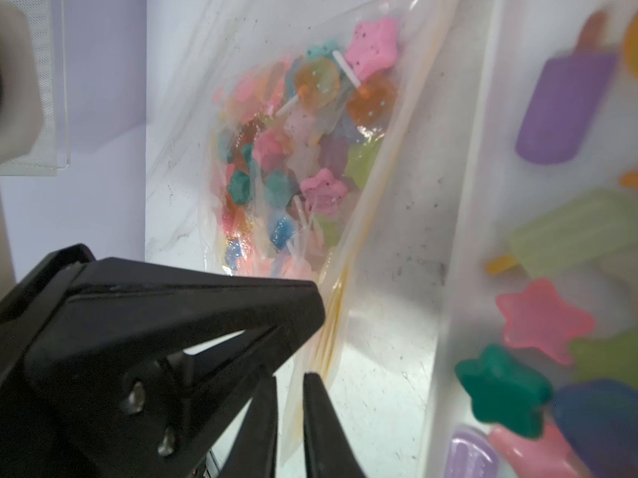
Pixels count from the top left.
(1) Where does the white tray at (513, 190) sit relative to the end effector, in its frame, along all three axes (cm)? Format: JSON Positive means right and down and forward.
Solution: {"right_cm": 7.2, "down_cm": -6.0, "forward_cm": 2.2}
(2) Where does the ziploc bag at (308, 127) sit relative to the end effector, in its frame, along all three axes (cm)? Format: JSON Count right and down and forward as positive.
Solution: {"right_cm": 1.2, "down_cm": -6.8, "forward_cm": 10.0}
